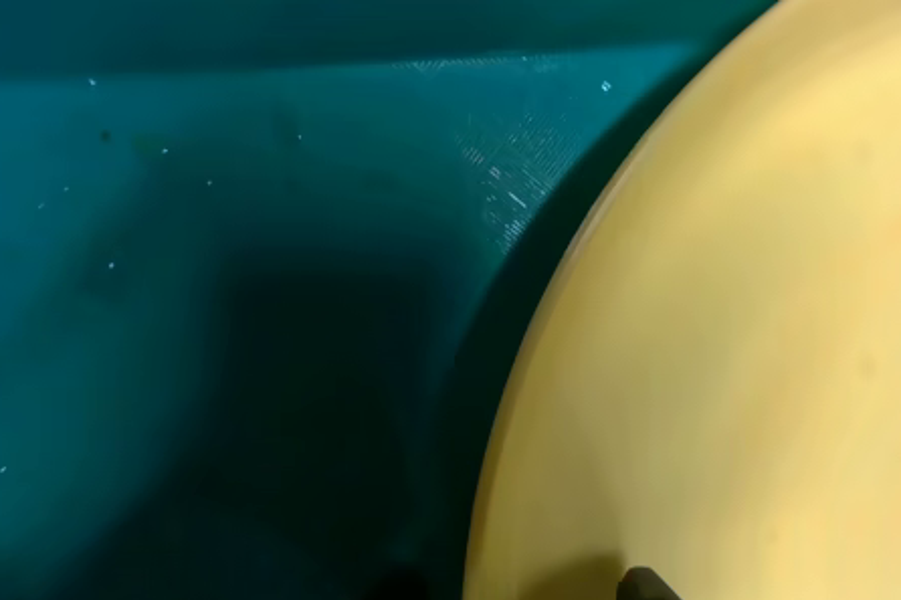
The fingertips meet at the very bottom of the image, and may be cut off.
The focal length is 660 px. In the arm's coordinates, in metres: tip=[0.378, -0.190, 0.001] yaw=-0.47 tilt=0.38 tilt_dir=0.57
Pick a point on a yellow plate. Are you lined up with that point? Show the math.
Yellow plate: pixel (831, 421)
Spot straight below the gripper: (514, 597)
Error right in the picture ≈ 0.051 m
Error up in the picture ≈ 0.025 m
Picture right, in the arm's axes = (cos(yaw), sin(yaw)) = (cos(-0.47), sin(-0.47)) = (0.892, -0.453)
Picture up, in the arm's axes = (-sin(yaw), cos(yaw)) = (0.453, 0.892)
Move = error right × picture right + error up × picture up = 0.051 × (0.892, -0.453) + 0.025 × (0.453, 0.892) = (0.057, -0.001) m
New position = tip + move = (0.378, -0.190) + (0.057, -0.001) = (0.435, -0.191) m
Distance to move = √(0.057² + (-0.001)²) = 0.057 m
Lined up (within 0.02 m)? 0.057 ≥ 0.02, so no
